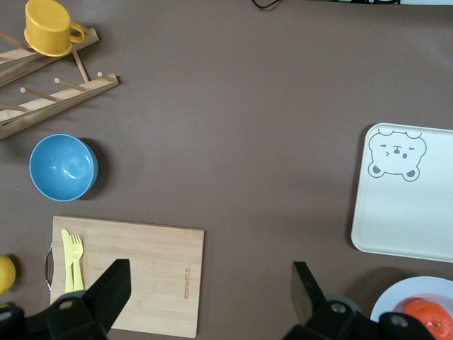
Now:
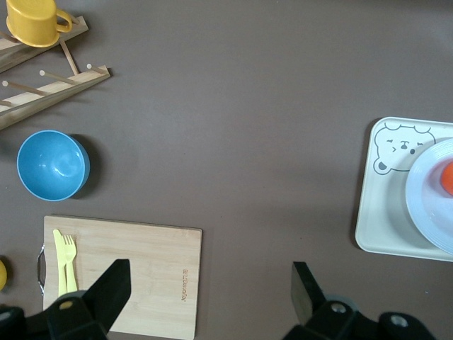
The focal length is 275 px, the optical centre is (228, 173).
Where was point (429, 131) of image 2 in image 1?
[421, 136]
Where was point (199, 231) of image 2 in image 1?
[201, 231]
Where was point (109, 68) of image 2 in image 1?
[118, 76]
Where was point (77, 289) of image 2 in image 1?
[83, 287]
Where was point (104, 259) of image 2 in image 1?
[110, 258]
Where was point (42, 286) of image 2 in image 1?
[50, 284]
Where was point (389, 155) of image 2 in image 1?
[383, 159]
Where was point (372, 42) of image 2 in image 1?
[366, 53]
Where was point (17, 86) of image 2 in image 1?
[32, 92]
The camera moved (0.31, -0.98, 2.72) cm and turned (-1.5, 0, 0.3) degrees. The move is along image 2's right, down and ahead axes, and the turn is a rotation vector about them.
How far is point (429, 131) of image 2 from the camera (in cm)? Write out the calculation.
Match in image 1: (421, 136)
Lens distortion: small
With the camera's turn undone = (421, 136) rotated by (1.5, 0, -0.3) degrees = (422, 128)
Shift in x = 422 - 429 = -7 px, too small to triangulate
Depth by eye ~ 52.3 cm
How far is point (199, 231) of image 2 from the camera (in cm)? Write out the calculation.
Match in image 1: (201, 231)
Lens distortion: small
With the camera's turn undone = (201, 231) rotated by (1.5, 0, -0.3) degrees = (201, 224)
Shift in y = 224 - 231 = -7 px, too small to triangulate
Depth by eye ~ 55.6 cm
